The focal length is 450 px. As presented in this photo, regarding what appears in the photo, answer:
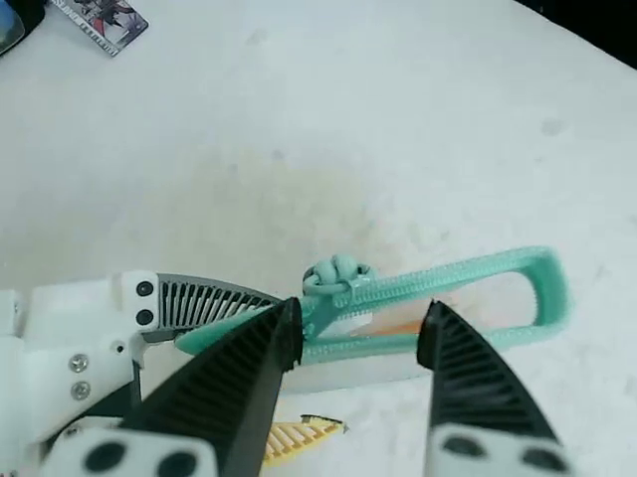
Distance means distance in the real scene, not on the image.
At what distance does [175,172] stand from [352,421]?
0.25 metres

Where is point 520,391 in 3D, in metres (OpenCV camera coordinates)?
(0.040, 0.032, 0.094)

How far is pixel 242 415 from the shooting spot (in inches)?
3.54

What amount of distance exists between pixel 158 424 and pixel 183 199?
0.32m

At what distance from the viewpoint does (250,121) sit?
407 mm

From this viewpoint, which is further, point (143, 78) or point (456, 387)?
point (143, 78)

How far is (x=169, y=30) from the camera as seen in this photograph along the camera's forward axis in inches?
17.24

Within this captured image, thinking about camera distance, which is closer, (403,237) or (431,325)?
(431,325)

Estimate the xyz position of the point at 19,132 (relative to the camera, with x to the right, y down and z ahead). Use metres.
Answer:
(-0.275, -0.095, 0.399)

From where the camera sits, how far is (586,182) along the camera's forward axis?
394 mm

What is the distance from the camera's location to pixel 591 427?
1.083ft

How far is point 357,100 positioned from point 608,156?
0.755 ft

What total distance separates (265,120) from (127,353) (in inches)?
11.06

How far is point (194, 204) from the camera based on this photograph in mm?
380

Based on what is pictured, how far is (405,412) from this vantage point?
0.33 m

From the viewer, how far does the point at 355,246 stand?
0.37m

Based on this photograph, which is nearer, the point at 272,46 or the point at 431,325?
the point at 431,325
